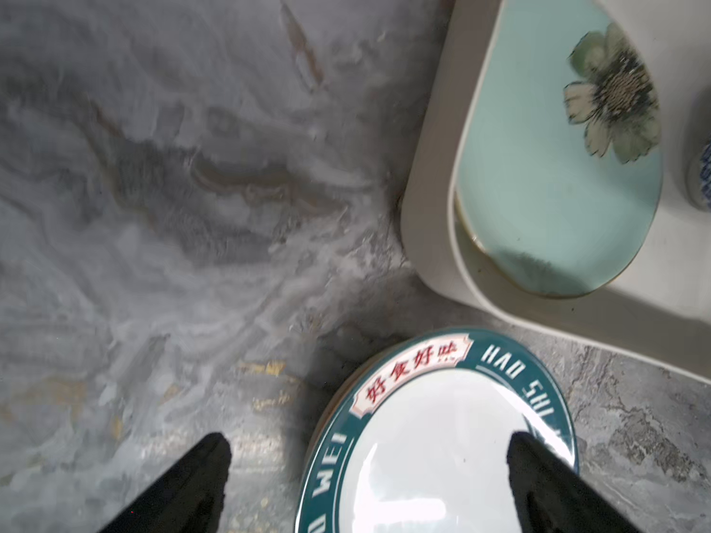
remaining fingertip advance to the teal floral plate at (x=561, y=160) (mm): 185
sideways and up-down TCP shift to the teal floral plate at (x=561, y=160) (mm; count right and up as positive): (145, 49)
